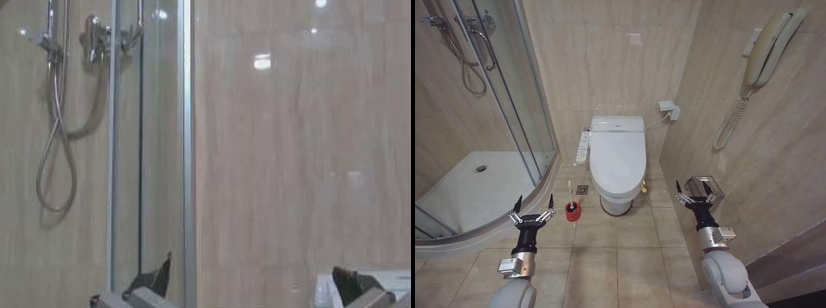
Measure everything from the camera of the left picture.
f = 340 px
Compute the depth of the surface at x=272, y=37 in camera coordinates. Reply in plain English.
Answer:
The surface at x=272, y=37 lies at roughly 110.6 centimetres from the camera.
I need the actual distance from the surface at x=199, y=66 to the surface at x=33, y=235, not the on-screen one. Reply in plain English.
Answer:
As the crow flies, the surface at x=199, y=66 to the surface at x=33, y=235 is 65.1 centimetres.
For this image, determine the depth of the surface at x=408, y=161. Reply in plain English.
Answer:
The surface at x=408, y=161 appears at a camera distance of 99.7 centimetres.
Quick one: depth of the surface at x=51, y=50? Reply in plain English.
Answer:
The z-distance from the camera to the surface at x=51, y=50 is 110.3 centimetres.
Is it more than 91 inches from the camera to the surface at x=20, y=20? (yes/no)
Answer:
no
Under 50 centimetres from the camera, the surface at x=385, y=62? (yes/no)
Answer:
no
